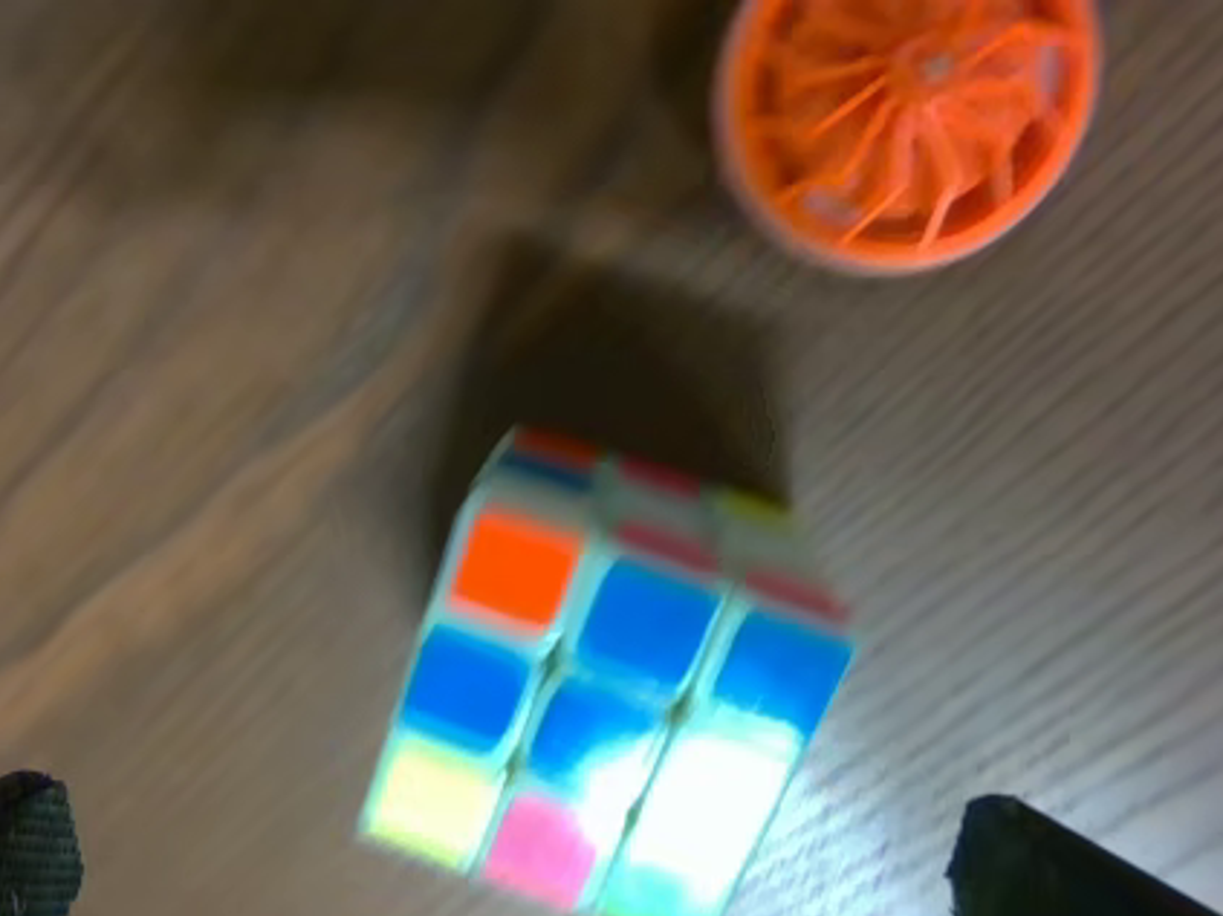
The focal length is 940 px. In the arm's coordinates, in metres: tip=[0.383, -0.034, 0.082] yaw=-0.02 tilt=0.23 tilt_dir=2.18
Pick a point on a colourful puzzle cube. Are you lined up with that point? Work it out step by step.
Colourful puzzle cube: pixel (634, 645)
Spot straight below the gripper: (542, 701)
Gap right in the image ≈ 0.012 m
Gap up in the image ≈ 0.009 m
Image right, in the arm's axes = (cos(yaw), sin(yaw)) = (cos(-0.02), sin(-0.02)) = (1.000, -0.020)
Image up, in the arm's axes = (-sin(yaw), cos(yaw)) = (0.020, 1.000)
Move = gap right * image right + gap up * image up = 0.012 * (1.000, -0.020) + 0.009 * (0.020, 1.000) = (0.012, 0.009) m
New position = tip + move = (0.383, -0.034) + (0.012, 0.009) = (0.395, -0.025) m
Distance to move = sqrt(0.012^2 + 0.009^2) = 0.015 m
Lined up (within 0.02 m)? 0.015 < 0.02, so yes
